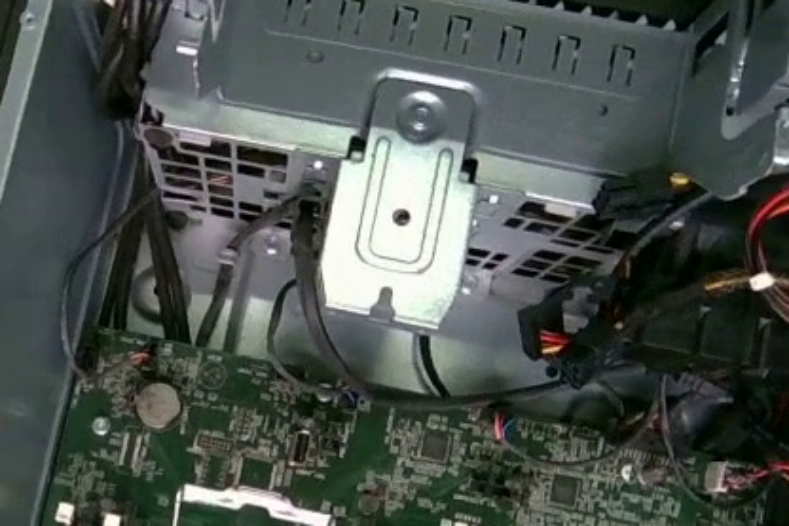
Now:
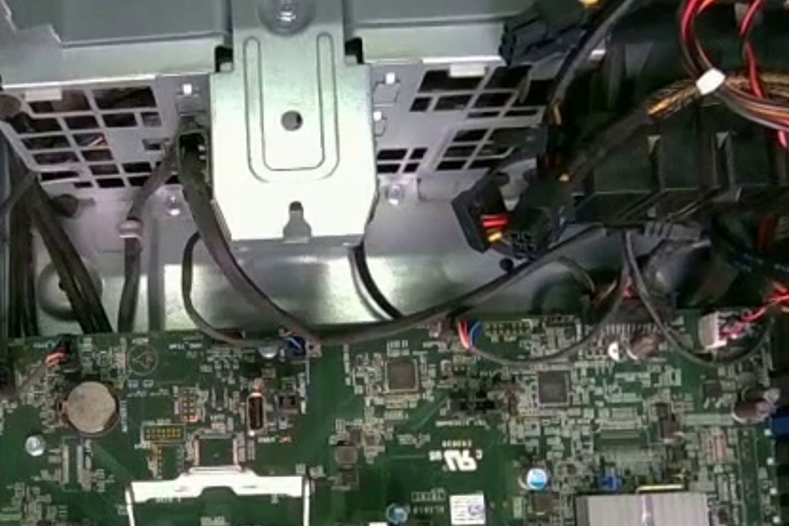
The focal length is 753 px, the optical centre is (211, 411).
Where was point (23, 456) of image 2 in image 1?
[88, 432]
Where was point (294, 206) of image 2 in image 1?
[385, 290]
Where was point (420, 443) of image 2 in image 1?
[435, 509]
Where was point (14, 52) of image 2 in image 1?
[179, 97]
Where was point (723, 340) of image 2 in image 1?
[725, 488]
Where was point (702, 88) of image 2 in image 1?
[753, 285]
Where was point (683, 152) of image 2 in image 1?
[727, 327]
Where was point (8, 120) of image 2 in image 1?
[156, 148]
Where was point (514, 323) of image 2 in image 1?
[545, 426]
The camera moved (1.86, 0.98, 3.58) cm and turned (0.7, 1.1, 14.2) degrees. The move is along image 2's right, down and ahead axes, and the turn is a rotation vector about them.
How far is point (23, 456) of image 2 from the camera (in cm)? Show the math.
In image 1: (88, 432)
Lens distortion: small
Corrected for the turn = (88, 432) rotated by (-0.7, -1.1, -14.2) degrees = (83, 473)
Disparity in x = 83 - 23 = 60 px
Pixels from centre = 83 - 211 = -128 px
Depth = (focal length * move right - pixels from centre * move ahead) / disparity = (753 * 1.86 - (-128) * 3.58) / 60 = (1400.58 - (-458.24)) / 60 = 1858.82 / 60 = 31.0 cm
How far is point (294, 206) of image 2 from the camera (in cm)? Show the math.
In image 1: (385, 290)
Lens distortion: small
Corrected for the turn = (385, 290) rotated by (-0.7, -1.1, -14.2) degrees = (336, 263)
Disparity in y = 263 - 206 = 57 px
Pixels from centre = 263 - 411 = -148 px
Depth = (focal length * move down - pixels from centre * move ahead) / disparity = (753 * 0.98 - (-148) * 3.58) / 57 = (737.94 - (-529.84)) / 57 = 1267.78 / 57 = 22.2 cm
